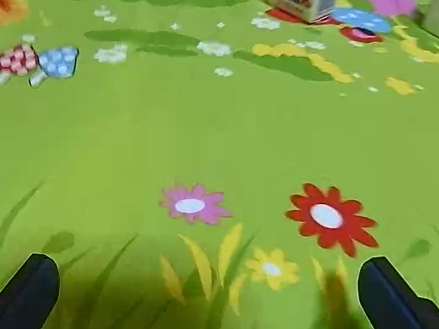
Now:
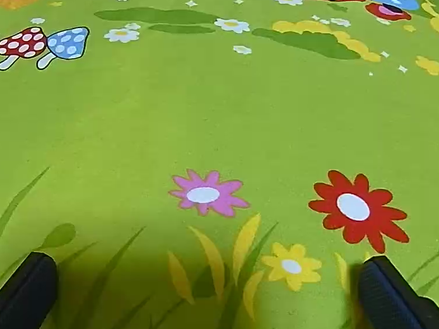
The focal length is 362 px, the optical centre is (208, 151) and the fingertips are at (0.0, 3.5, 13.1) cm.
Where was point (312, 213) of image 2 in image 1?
[289, 222]
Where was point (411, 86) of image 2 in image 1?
[380, 104]
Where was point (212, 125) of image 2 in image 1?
[196, 141]
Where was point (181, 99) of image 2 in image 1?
[168, 117]
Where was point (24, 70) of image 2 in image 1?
[17, 87]
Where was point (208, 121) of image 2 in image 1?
[192, 138]
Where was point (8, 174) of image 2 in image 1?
[6, 184]
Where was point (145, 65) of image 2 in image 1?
[132, 85]
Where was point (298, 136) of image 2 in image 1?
[275, 152]
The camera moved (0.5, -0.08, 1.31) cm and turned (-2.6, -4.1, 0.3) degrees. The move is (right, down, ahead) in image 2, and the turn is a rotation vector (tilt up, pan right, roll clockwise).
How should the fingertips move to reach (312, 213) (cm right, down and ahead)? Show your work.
In image 1: (289, 222)
Lens distortion: small
With the camera's turn undone = (289, 222) rotated by (2.6, 4.1, -0.3) degrees = (316, 206)
Parallax in y = 206 − 213 = -7 px, too small to triangulate
Depth by eye ≈ 12.8 cm
Right of the camera ≈ 3.8 cm
Down from the camera ≈ 2.3 cm
From the fingertips = (right, down, depth) − fingertips = (3.8, 2.3, 12.8) − (0.0, 3.5, 13.1) = (3.8, -1.2, -0.3) cm
Between the fingers? maybe
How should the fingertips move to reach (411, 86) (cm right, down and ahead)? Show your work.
In image 1: (380, 104)
Lens distortion: too large to triangulate
Depth by eye ≈ 17.5 cm
Right of the camera ≈ 11.2 cm
Down from the camera ≈ -3.6 cm
From the fingertips = (right, down, depth) − fingertips = (11.2, -3.6, 17.5) − (0.0, 3.5, 13.1) = (11.2, -7.1, 4.4) cm
Between the fingers? no
